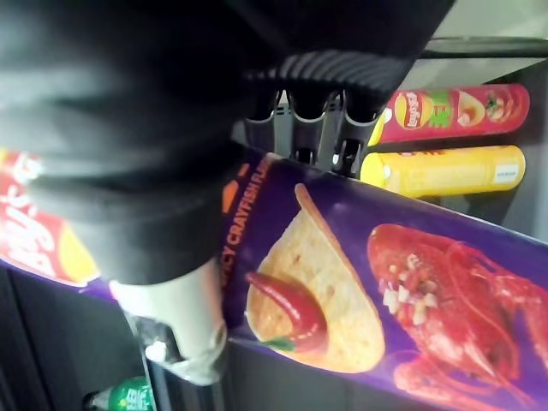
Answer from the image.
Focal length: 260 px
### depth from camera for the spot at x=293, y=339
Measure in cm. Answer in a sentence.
I'd say 8.4 cm.

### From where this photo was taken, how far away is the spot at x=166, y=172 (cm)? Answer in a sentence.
That's 4.9 cm.

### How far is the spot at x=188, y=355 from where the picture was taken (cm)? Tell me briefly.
Estimated at 7.5 cm.

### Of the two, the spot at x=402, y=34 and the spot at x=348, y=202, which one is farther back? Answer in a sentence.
It's the spot at x=348, y=202.

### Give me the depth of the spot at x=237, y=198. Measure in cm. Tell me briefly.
About 8.6 cm.

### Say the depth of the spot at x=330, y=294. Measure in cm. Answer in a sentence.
The spot at x=330, y=294 sits about 8.5 cm away.

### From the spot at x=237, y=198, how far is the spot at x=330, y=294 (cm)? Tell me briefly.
About 4.4 cm apart.

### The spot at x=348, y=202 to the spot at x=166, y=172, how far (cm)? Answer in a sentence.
My estimate is 6.1 cm.

